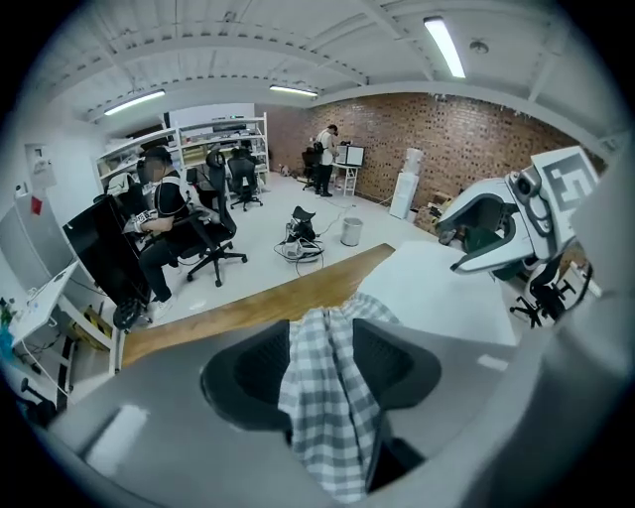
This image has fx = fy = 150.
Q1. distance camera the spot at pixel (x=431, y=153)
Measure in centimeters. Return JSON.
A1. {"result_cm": 205.1}

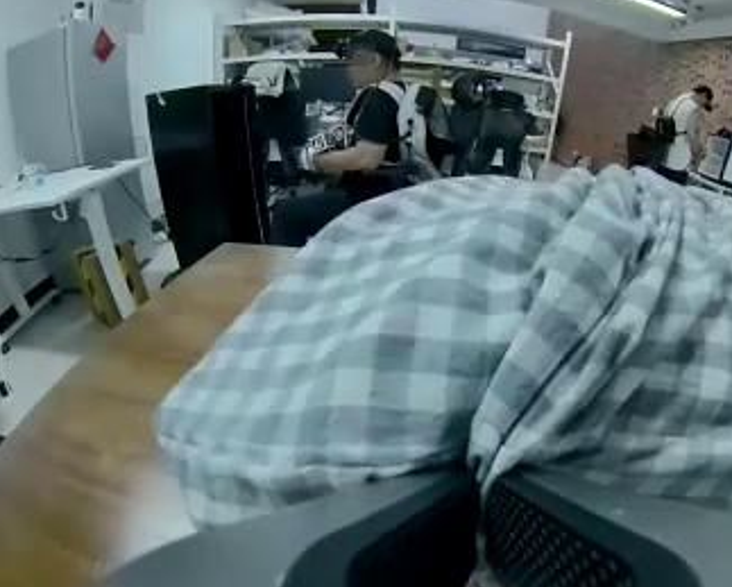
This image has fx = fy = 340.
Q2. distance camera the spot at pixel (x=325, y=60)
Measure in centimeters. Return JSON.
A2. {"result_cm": 317.8}

